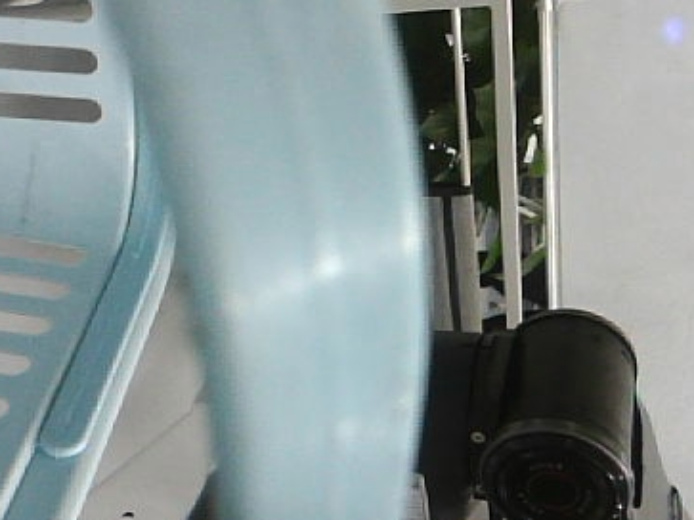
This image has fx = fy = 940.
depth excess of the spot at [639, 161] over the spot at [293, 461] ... 1.028 metres
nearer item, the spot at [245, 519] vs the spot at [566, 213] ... The spot at [245, 519]
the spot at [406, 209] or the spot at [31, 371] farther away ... The spot at [31, 371]
